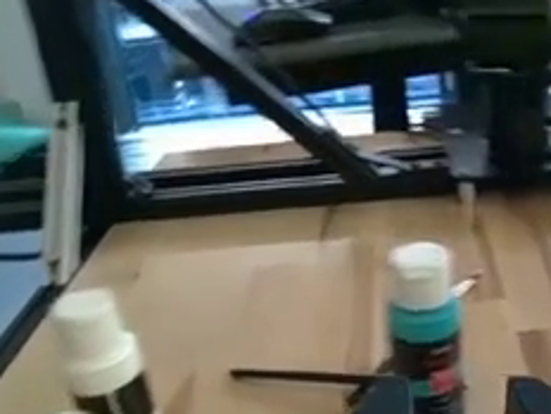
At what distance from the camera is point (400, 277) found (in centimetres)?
33.9

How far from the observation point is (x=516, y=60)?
1.932ft

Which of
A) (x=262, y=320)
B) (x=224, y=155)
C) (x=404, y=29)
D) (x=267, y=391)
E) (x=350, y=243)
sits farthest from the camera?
(x=404, y=29)

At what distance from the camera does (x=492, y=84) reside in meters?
0.624

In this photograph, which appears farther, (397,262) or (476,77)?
(476,77)

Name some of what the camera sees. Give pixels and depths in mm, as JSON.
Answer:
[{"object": "teal bottle", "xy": [423, 339], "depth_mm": 342}]

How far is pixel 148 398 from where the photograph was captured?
0.368 m

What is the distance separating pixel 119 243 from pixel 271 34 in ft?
1.449

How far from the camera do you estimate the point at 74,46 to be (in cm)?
64.4

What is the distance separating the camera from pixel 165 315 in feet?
1.754

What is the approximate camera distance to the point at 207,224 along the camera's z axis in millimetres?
670

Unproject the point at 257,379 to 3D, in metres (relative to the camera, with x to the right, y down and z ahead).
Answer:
(-0.009, 0.100, 0.447)

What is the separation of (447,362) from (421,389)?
18 millimetres

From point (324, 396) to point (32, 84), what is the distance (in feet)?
11.427

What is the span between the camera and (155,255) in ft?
2.062

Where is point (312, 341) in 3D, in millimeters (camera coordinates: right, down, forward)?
(24, 84, 475)

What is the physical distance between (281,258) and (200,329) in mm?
104

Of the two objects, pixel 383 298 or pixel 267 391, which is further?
pixel 383 298
